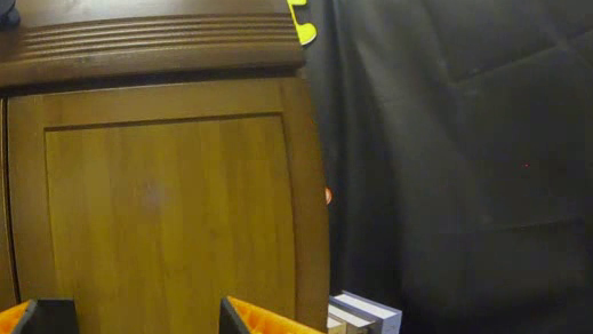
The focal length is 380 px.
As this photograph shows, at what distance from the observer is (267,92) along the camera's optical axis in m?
0.329

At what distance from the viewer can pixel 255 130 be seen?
1.044 feet

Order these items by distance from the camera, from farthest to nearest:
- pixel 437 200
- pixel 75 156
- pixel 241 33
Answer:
pixel 437 200, pixel 241 33, pixel 75 156

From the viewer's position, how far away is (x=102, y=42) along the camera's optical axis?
26.6cm

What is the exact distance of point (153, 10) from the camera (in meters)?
0.293

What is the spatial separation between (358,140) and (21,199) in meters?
0.860

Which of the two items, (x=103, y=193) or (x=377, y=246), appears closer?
(x=103, y=193)

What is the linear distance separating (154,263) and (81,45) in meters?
0.222

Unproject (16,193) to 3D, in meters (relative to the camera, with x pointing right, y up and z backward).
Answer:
(-0.211, -0.028, -0.222)

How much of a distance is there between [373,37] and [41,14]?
0.851 metres

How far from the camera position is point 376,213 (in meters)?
0.927

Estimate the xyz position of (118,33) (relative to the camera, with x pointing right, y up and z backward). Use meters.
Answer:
(-0.148, 0.135, -0.274)

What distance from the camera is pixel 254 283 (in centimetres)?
30.6

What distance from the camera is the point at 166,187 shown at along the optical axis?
0.917 ft

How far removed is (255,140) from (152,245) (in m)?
0.132

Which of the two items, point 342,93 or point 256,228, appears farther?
point 342,93

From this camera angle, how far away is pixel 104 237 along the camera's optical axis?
25.3cm

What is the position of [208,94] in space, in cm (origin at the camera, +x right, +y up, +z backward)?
(-7.4, 7.1, -30.5)

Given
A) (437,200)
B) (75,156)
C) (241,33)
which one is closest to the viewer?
(75,156)

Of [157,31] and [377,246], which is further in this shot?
[377,246]

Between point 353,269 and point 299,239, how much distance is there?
27.94 inches

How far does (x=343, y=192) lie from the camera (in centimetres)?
101.0

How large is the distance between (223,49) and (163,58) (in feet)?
0.184
